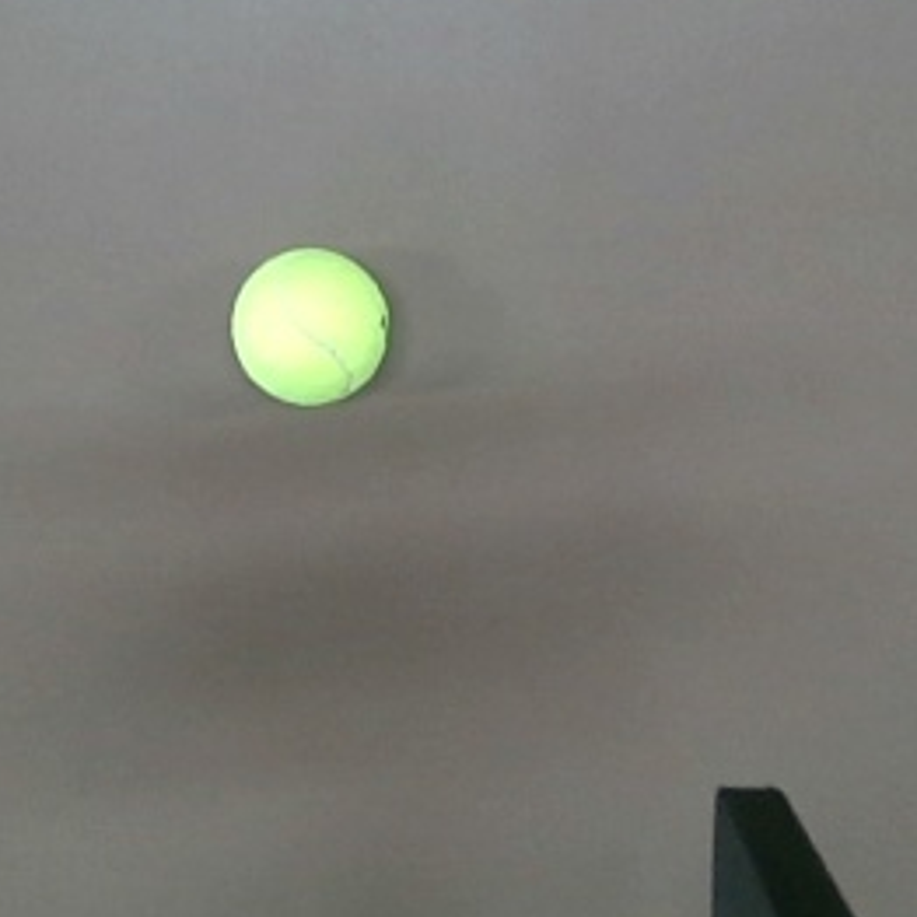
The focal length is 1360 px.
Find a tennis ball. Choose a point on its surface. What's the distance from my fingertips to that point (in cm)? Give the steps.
Where the fingertips would meet: pixel (317, 811), depth ~ 16.4 cm
Tennis ball: pixel (309, 320), depth ~ 54.6 cm
Forward = object depth - fingertip depth = 54.6 - 16.4 = 38.2 cm
Right of the fingertips ~ -2.7 cm
Down from the fingertips ~ -5.4 cm
Distance = sqrt(forward**2 + right**2 + down**2) = sqrt(38.2**2 + (-2.7)**2 + (-5.4)**2) = 38.7 cm
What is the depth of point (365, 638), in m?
0.624
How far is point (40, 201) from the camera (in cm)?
58.8
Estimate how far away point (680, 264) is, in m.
0.596
